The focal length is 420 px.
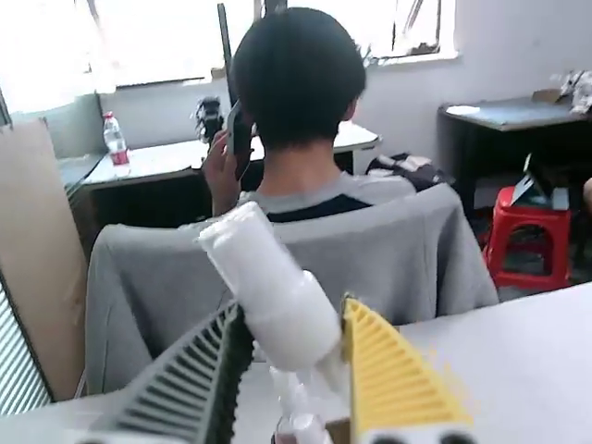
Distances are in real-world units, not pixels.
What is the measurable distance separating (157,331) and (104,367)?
0.307 ft

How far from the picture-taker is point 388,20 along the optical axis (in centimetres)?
214.1

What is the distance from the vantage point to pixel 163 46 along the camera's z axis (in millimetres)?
2069

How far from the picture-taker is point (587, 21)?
2.239 meters

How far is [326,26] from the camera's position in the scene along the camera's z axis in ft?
1.777

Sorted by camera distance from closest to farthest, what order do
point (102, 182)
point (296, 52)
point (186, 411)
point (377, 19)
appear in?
point (186, 411)
point (296, 52)
point (102, 182)
point (377, 19)

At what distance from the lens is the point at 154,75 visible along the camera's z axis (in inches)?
83.32

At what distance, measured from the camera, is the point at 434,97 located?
2275 mm

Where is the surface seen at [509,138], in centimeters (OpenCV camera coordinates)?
(108.5, -42.9, 215.4)

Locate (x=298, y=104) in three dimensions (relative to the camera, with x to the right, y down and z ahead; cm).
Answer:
(0.0, -15.2, 54.5)

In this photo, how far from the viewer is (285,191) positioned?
598mm

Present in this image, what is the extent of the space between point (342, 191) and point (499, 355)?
11.27 inches

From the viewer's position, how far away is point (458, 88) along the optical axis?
2272mm

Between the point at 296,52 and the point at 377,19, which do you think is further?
the point at 377,19

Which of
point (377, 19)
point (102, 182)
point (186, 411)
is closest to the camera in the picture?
point (186, 411)

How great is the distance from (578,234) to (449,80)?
1012 mm

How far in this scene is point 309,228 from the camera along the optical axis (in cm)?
53.4

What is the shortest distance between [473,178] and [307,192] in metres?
1.877

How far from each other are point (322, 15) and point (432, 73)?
188.2 cm

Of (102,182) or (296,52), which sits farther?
(102,182)

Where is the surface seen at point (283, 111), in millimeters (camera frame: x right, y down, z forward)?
(-19, -145, 550)

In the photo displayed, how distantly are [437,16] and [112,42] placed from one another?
1.630m

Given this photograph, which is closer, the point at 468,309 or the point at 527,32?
the point at 468,309
